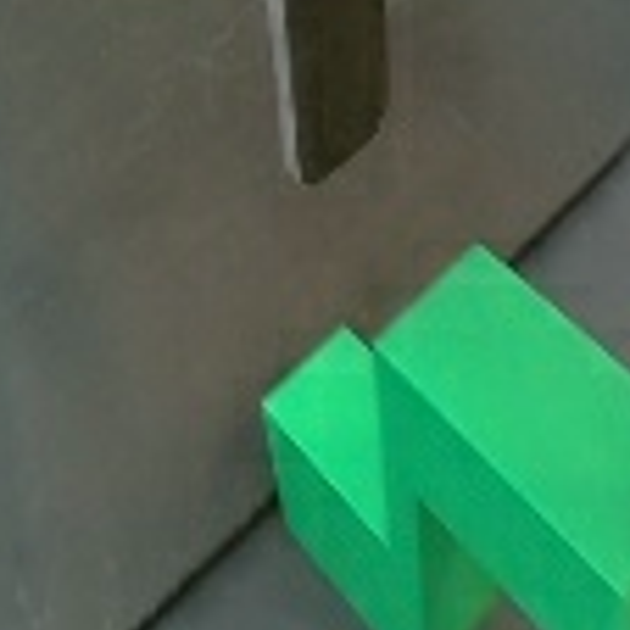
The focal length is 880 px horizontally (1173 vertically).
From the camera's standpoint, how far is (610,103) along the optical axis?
0.330m

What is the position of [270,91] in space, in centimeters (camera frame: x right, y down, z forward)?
(-1.2, -4.9, 27.4)

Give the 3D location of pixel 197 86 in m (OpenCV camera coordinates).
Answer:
(-0.032, -0.048, 0.265)

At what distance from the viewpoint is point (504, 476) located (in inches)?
5.92

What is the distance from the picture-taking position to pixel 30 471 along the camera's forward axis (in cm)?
23.9

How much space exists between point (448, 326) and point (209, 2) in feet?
0.430

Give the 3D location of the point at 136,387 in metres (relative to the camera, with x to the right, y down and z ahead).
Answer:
(-0.049, 0.016, 0.252)

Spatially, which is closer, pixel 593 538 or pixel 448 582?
pixel 593 538

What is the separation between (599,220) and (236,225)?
0.143 m

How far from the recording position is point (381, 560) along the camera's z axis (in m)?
0.218

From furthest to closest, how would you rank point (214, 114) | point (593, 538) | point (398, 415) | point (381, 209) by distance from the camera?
point (381, 209), point (214, 114), point (398, 415), point (593, 538)

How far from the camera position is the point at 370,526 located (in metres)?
0.213

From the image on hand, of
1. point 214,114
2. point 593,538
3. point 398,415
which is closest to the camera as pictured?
point 593,538

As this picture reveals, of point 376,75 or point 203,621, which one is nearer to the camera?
point 376,75

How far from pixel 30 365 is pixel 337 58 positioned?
0.115m

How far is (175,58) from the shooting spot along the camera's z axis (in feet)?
0.861

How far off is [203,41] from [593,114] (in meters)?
0.148

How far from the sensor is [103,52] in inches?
10.02

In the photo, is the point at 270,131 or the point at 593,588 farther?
the point at 270,131

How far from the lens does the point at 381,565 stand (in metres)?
0.219

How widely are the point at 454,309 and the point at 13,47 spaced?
13.7 centimetres

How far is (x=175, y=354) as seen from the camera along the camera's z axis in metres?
0.258
